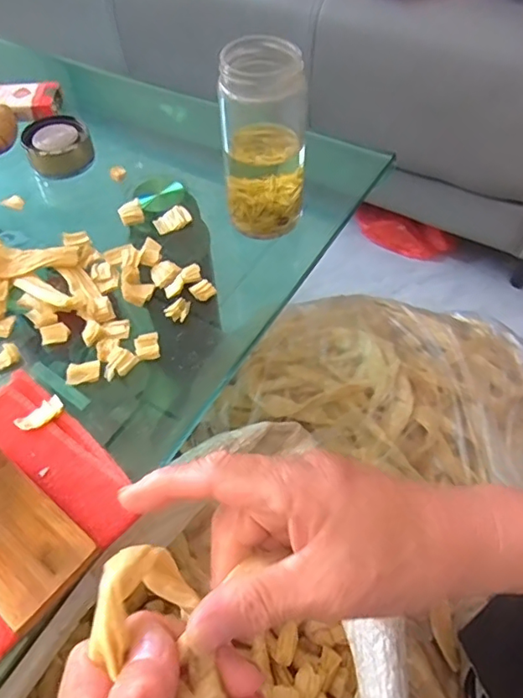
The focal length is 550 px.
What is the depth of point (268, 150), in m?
0.43
